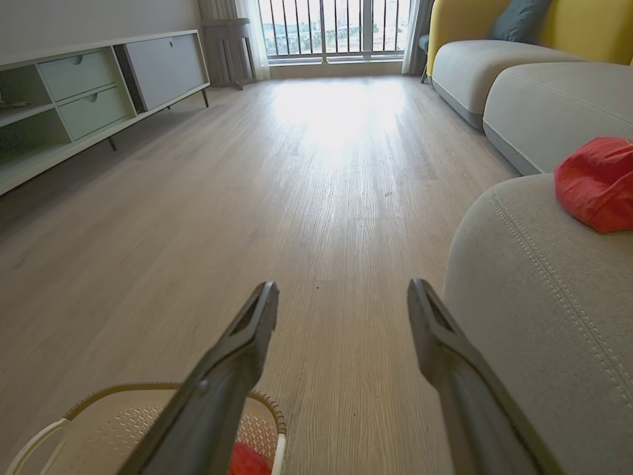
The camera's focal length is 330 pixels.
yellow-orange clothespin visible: 0
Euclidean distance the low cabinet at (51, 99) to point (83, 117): 0.15 m
